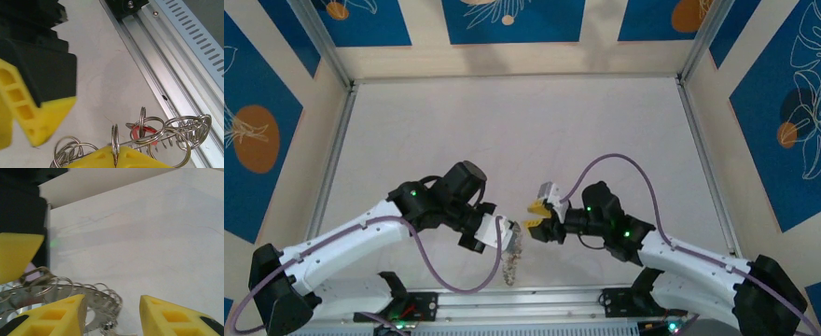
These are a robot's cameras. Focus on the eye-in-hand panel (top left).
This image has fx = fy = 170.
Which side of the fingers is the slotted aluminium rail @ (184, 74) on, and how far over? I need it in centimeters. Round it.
right 11 cm
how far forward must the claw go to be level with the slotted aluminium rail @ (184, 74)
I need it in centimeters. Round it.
about 19 cm
